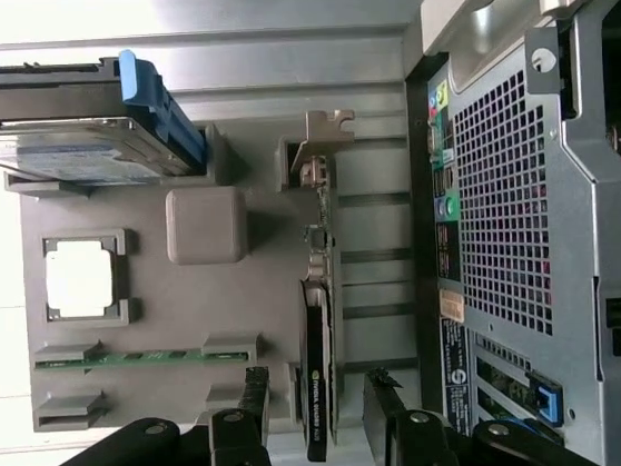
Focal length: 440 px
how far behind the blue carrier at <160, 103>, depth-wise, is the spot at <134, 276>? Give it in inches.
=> 5.4
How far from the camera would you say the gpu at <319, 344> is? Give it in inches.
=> 8.5
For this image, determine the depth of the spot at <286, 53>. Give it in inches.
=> 12.2
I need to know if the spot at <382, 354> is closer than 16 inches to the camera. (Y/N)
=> Y
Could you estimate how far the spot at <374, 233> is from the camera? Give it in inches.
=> 12.3
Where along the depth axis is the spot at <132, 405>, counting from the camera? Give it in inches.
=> 11.6
